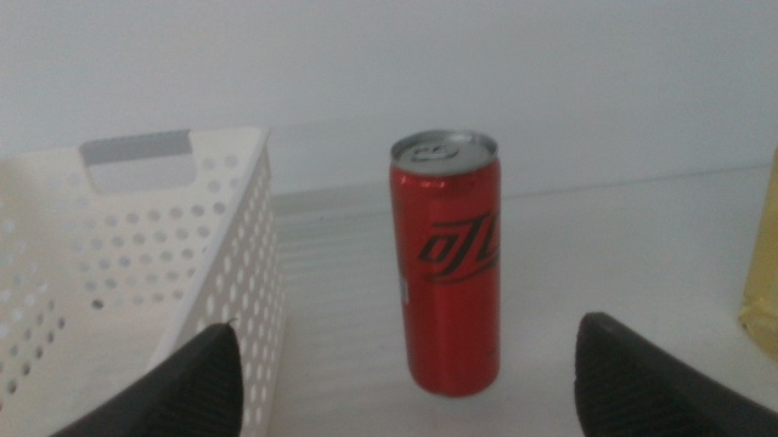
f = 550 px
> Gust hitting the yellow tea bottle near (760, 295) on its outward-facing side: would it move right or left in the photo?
left
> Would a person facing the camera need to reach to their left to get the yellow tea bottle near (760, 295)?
yes
